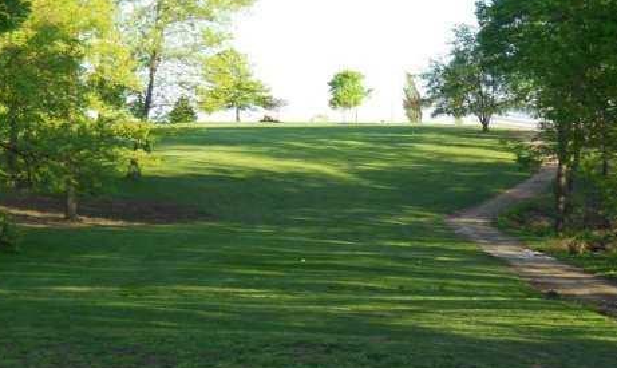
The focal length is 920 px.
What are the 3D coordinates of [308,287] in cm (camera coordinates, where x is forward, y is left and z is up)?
(2003, 0, -224)

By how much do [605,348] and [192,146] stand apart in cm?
5934

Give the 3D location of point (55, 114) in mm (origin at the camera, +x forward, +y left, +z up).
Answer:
(28985, 7869, 2162)

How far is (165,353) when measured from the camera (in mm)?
11348

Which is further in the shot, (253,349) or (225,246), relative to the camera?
(225,246)

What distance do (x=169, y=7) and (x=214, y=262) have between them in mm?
21315

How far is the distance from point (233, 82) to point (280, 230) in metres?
10.4

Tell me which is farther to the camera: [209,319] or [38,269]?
[38,269]

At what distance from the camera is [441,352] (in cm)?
1151

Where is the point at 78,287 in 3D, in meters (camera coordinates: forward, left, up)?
(19.87, 4.94, -2.21)

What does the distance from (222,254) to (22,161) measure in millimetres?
7324

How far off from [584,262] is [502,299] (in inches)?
380

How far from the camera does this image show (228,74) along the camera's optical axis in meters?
44.1

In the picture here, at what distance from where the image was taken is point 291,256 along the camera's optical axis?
1076 inches

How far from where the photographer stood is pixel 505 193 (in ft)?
169

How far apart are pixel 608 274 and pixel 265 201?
25.0m

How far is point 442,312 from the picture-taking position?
53.2 feet

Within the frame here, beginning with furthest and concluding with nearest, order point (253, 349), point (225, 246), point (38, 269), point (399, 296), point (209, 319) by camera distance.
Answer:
point (225, 246) → point (38, 269) → point (399, 296) → point (209, 319) → point (253, 349)

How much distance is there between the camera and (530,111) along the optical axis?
3845cm

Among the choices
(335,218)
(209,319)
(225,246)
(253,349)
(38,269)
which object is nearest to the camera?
(253,349)

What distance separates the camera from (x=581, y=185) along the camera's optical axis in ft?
167

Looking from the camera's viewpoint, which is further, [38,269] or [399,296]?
[38,269]

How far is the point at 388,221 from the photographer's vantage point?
41167 millimetres
